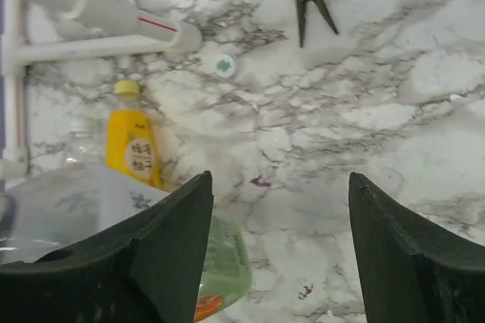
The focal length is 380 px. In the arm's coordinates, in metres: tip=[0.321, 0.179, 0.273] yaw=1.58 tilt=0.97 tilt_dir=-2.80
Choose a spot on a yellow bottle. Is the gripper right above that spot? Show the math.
Yellow bottle: pixel (130, 150)
Going straight down, the gripper lands at: (400, 159)
Error right in the image ≈ -0.313 m
Error up in the image ≈ 0.010 m
Image right, in the arm's axes = (cos(yaw), sin(yaw)) = (cos(1.58), sin(1.58)) = (-0.009, 1.000)
Image up, in the arm's axes = (-sin(yaw), cos(yaw)) = (-1.000, -0.009)
Move = error right · image right + error up · image up = -0.313 · (-0.009, 1.000) + 0.010 · (-1.000, -0.009) = (-0.007, -0.313) m
New position = tip + move = (0.321, 0.179) + (-0.007, -0.313) = (0.314, -0.134) m
Distance to move = √((-0.007)² + (-0.313)²) = 0.313 m
Lined up (within 0.02 m)? 0.313 ≥ 0.02, so no
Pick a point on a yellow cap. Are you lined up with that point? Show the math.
Yellow cap: pixel (126, 89)
Going straight down, the gripper lands at: (400, 159)
Error right in the image ≈ -0.343 m
Error up in the image ≈ 0.090 m
Image right, in the arm's axes = (cos(yaw), sin(yaw)) = (cos(1.58), sin(1.58)) = (-0.009, 1.000)
Image up, in the arm's axes = (-sin(yaw), cos(yaw)) = (-1.000, -0.009)
Move = error right · image right + error up · image up = -0.343 · (-0.009, 1.000) + 0.090 · (-1.000, -0.009) = (-0.087, -0.344) m
New position = tip + move = (0.321, 0.179) + (-0.087, -0.344) = (0.234, -0.165) m
Distance to move = √((-0.087)² + (-0.344)²) = 0.355 m
Lined up (within 0.02 m)? 0.355 ≥ 0.02, so no
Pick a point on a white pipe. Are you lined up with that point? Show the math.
White pipe: pixel (123, 44)
Going straight down, the gripper lands at: (400, 159)
Error right in the image ≈ -0.352 m
Error up in the image ≈ 0.152 m
Image right, in the arm's axes = (cos(yaw), sin(yaw)) = (cos(1.58), sin(1.58)) = (-0.009, 1.000)
Image up, in the arm's axes = (-sin(yaw), cos(yaw)) = (-1.000, -0.009)
Move = error right · image right + error up · image up = -0.352 · (-0.009, 1.000) + 0.152 · (-1.000, -0.009) = (-0.149, -0.353) m
New position = tip + move = (0.321, 0.179) + (-0.149, -0.353) = (0.172, -0.174) m
Distance to move = √((-0.149)² + (-0.353)²) = 0.383 m
Lined up (within 0.02 m)? 0.383 ≥ 0.02, so no
